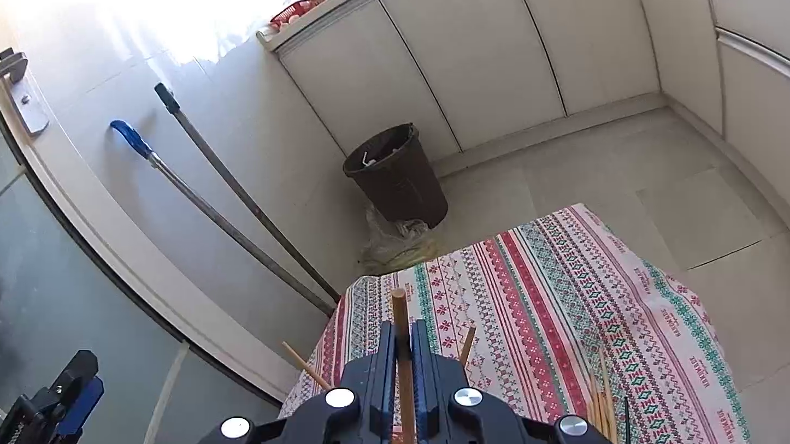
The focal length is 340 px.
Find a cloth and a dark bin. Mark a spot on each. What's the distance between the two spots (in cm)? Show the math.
Cloth: pixel (553, 289), depth ≈ 40.2 cm
Dark bin: pixel (402, 185), depth ≈ 97.3 cm
Gap across the image ≈ 30.9 cm
Depth gap = 97.3 − 40.2 = 57.1 cm
Distance = √(gap across the image² + depth gap²) = √(30.9² + 57.1²) = 64.9 cm
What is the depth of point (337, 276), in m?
0.985
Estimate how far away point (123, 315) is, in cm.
33.6
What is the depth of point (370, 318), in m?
0.538
